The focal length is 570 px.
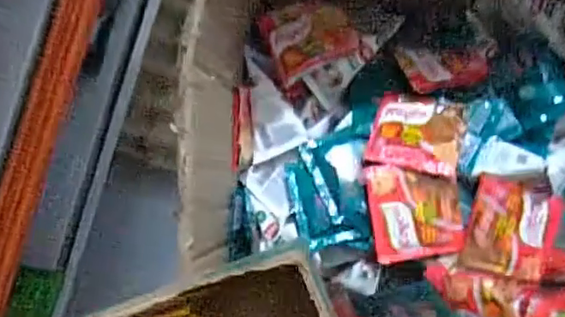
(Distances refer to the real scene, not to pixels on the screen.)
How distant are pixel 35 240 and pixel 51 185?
0.051 metres

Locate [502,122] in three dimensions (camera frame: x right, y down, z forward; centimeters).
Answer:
(19.7, -3.3, 49.7)

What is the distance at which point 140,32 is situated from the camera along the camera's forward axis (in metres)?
0.599

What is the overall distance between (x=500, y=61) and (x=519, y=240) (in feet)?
0.534

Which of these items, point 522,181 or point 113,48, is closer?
point 522,181

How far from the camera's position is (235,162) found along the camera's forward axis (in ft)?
1.674

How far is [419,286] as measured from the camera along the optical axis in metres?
0.471

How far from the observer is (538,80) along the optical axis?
1.616ft

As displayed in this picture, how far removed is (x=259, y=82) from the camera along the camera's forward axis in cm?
52.1

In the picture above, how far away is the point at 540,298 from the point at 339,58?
0.277 meters

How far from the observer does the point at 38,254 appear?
53.2 cm

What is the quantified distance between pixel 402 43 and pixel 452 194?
149mm

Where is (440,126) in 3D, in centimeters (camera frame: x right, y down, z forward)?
(13.6, -2.8, 48.3)

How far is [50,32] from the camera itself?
444 mm

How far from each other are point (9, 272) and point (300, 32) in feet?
1.017

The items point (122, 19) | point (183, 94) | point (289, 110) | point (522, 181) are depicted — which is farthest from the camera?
point (122, 19)

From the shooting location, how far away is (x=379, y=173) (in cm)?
47.2

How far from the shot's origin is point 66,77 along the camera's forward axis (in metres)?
0.463

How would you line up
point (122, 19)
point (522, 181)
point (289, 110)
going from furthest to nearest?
point (122, 19) → point (289, 110) → point (522, 181)

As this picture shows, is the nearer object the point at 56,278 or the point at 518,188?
the point at 518,188

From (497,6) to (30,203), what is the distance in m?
0.436

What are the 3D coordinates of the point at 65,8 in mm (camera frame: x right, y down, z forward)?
(-165, -114, 448)
